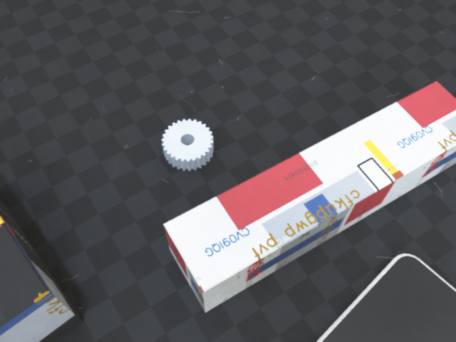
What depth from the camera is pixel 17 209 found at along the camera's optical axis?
0.996ft

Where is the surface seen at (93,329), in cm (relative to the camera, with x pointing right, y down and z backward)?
(-7.6, 9.0, -26.6)

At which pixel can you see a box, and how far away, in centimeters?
(313, 195), 26.4 centimeters

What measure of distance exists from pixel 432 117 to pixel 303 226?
0.11 meters

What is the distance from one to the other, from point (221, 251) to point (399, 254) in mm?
118

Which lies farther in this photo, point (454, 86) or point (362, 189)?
point (454, 86)

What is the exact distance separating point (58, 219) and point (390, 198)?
0.695 feet

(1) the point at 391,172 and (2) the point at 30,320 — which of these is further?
(1) the point at 391,172

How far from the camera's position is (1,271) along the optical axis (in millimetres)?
220

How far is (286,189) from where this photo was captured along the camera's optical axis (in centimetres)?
26.5

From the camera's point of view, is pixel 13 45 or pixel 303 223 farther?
pixel 13 45

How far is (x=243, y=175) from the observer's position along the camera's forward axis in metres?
0.32

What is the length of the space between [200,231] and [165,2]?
0.24 meters

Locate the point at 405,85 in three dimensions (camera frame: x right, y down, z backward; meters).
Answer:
(0.136, -0.066, -0.360)

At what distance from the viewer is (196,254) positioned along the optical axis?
0.805 ft

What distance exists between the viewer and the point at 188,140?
327 millimetres

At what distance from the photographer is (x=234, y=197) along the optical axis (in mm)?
263

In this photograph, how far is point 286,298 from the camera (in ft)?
0.90
